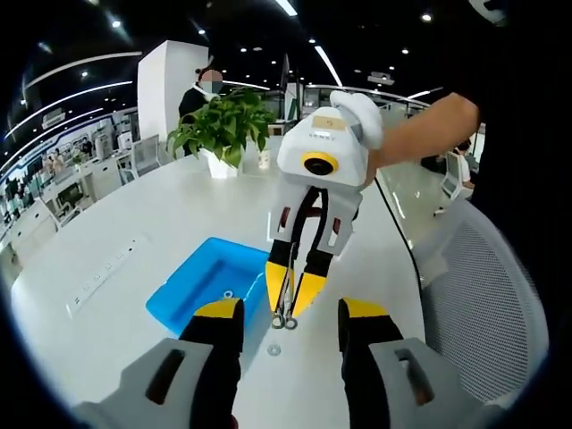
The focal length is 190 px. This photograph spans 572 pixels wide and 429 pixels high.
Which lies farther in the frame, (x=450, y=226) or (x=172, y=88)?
(x=172, y=88)

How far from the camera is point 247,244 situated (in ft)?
1.207

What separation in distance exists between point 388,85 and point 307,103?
2.708 metres

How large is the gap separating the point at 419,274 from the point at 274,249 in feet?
1.082

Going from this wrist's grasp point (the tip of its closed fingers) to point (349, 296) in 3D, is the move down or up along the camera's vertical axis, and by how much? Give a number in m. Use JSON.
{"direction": "down", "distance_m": 0.067}

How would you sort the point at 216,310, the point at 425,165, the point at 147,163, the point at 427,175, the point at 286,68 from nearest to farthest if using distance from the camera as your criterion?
the point at 216,310 → the point at 286,68 → the point at 147,163 → the point at 427,175 → the point at 425,165

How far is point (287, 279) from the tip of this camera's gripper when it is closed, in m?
0.052

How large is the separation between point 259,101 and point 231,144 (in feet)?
0.628

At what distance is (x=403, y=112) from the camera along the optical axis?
14.070 feet

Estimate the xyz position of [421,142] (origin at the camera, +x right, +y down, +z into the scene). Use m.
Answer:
(0.189, -0.103, 0.207)

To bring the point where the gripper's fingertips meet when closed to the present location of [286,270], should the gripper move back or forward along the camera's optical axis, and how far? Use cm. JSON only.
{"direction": "forward", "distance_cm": 5.0}

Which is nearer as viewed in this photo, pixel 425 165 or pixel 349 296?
pixel 349 296

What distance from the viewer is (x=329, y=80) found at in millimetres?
4640

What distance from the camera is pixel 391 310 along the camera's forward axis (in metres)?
0.230

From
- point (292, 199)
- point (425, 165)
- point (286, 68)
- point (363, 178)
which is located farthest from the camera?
point (425, 165)

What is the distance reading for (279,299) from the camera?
0.160m

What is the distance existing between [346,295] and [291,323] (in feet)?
0.318

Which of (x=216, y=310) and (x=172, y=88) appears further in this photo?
(x=172, y=88)

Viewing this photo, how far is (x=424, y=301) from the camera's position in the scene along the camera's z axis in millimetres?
260

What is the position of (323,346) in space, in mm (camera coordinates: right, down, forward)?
(42, 166, 194)

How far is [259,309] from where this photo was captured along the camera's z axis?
0.796 ft

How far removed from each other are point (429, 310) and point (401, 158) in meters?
0.264

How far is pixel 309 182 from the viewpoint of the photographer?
174 mm

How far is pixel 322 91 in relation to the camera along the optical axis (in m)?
4.948

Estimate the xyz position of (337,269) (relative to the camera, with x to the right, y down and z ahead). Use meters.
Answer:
(0.084, 0.095, 0.313)

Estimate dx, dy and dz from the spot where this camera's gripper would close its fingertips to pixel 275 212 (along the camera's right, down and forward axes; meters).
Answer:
(-0.017, -0.061, 0.067)

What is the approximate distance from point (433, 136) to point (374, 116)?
0.540 feet
